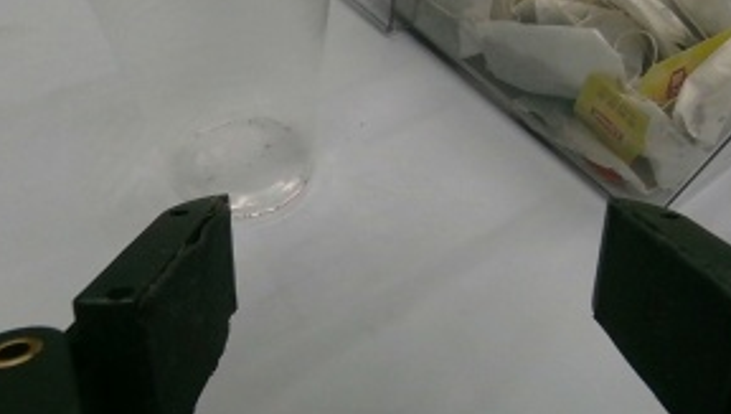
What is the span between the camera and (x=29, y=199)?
18.2 centimetres

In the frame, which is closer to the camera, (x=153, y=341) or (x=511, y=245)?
(x=153, y=341)

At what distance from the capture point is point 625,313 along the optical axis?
0.290 ft

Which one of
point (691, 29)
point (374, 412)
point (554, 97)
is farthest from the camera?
point (554, 97)

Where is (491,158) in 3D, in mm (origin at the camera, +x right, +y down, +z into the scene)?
(47, -18, 208)

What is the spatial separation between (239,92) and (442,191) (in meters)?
0.087

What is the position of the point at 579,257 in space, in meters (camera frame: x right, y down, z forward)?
(0.071, 0.017, 0.183)

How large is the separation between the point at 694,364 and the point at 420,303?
101 millimetres

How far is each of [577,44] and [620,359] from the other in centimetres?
9.9

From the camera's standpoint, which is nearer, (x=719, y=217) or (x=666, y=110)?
(x=666, y=110)

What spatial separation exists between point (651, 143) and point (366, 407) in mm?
119

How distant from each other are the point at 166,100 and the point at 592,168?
14.5cm

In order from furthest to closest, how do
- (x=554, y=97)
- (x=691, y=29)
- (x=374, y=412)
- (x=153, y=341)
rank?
(x=554, y=97) > (x=691, y=29) > (x=374, y=412) > (x=153, y=341)

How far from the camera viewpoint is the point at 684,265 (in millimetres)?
75

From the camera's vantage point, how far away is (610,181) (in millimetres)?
193

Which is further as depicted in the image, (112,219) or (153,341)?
(112,219)

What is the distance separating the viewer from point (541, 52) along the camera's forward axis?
18.9 centimetres

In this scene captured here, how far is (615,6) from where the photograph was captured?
0.175m

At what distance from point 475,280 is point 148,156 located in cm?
12.2

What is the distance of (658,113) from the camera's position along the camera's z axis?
0.165 metres

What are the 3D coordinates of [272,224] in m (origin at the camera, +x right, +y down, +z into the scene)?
(-0.031, 0.006, 0.184)

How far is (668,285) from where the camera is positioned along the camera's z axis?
0.257ft

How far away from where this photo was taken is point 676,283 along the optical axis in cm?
7.7
